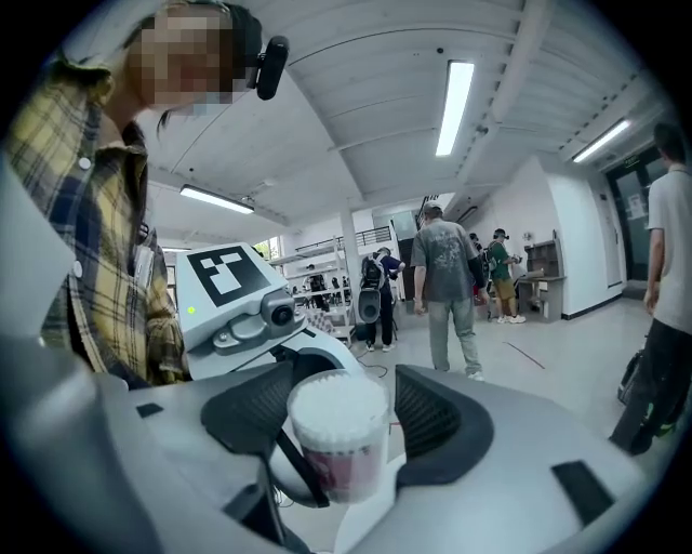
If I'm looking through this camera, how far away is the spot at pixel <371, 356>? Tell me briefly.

Close to 2.20 meters.

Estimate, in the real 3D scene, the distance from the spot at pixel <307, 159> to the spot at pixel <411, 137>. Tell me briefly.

approx 1.42 meters

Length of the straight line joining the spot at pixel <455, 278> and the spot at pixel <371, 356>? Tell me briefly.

Looks like 1.57 meters.

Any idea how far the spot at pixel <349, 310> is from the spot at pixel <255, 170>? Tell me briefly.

Roughly 2.96 meters.

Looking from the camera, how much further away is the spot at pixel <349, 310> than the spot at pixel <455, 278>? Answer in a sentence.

My estimate is 2.20 meters.

